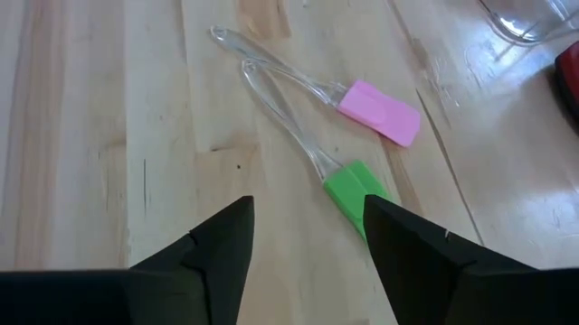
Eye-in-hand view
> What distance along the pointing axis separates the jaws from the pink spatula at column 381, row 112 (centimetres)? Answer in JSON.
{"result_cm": 12.3}
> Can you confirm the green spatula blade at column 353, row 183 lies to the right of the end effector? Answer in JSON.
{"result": true}
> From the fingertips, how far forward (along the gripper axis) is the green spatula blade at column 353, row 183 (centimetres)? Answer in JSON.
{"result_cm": 8.5}
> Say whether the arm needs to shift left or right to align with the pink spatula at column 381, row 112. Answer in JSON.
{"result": "right"}
